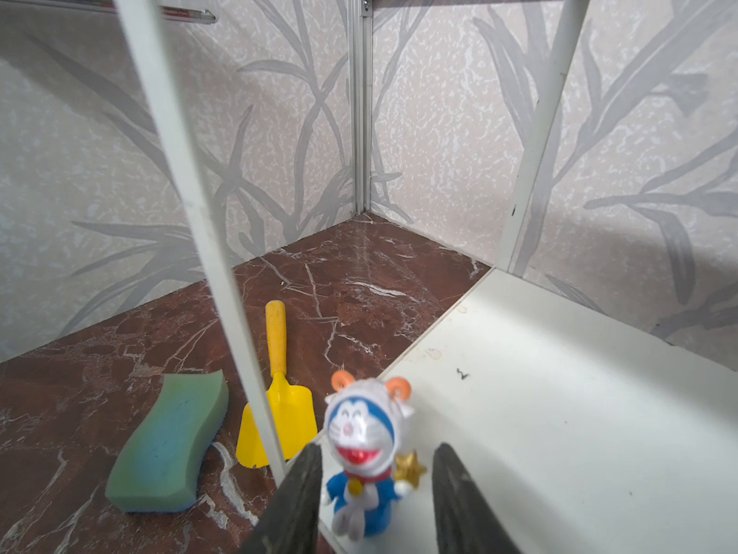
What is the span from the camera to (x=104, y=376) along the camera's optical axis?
0.365m

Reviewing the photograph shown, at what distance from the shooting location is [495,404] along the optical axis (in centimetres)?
15.1

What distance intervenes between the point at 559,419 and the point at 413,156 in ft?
1.864

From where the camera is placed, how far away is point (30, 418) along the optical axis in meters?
0.325

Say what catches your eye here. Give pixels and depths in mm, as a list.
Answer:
- shelf [565, 407]: 150 mm
- white-blue figurine [363, 460]: 100 mm

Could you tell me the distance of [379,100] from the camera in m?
0.642

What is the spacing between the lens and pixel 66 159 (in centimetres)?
40.2

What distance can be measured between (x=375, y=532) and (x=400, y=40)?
661 millimetres

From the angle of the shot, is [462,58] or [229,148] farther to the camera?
[229,148]

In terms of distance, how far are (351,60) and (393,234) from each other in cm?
32.9

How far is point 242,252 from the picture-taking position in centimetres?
61.9

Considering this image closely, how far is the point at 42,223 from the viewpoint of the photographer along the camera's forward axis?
410 mm

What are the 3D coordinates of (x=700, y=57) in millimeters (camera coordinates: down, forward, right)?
(-218, 329, 353)

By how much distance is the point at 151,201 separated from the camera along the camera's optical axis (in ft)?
1.580

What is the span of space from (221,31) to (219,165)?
17.8cm

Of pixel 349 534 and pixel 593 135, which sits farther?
pixel 593 135

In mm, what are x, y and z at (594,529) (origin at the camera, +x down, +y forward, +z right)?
(86, 112, 82)

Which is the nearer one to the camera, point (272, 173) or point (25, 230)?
point (25, 230)
